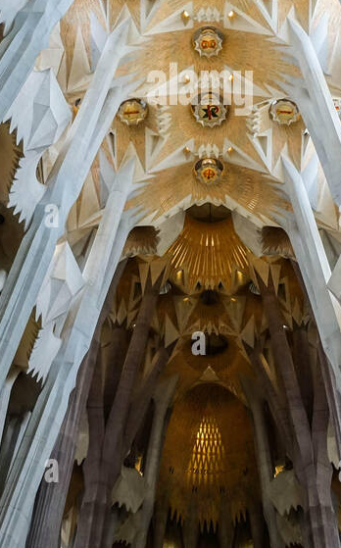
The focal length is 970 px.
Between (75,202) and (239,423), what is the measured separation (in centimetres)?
1121

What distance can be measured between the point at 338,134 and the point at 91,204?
5707 millimetres

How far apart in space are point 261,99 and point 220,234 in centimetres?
519

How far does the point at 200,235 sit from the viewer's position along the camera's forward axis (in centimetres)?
2556

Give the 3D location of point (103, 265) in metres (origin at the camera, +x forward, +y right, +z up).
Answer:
(19.47, -1.33, 0.20)

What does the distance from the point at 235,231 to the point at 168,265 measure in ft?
6.47

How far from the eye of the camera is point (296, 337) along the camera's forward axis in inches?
1008

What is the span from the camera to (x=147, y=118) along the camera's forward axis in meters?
21.6

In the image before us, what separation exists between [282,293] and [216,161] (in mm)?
4649

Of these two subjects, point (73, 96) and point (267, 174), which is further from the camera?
point (267, 174)

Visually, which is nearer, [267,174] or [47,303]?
[47,303]

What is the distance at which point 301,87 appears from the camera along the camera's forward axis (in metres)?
19.5

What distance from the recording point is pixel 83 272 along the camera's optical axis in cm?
1920

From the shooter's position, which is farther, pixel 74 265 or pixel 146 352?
pixel 146 352

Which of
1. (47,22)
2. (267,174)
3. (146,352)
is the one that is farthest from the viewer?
(146,352)

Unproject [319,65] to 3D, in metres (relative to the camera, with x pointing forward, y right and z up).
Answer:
(18.45, 2.91, 4.04)

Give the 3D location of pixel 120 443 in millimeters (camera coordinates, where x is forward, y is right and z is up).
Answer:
(24226, -1201, -4014)

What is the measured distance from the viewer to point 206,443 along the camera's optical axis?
94.8ft

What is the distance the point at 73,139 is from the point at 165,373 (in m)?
11.6

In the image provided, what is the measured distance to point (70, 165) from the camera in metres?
16.7

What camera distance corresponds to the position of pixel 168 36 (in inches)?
797

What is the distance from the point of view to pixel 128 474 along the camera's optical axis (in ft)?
82.6

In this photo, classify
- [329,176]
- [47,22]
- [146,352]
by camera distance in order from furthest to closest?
[146,352]
[329,176]
[47,22]
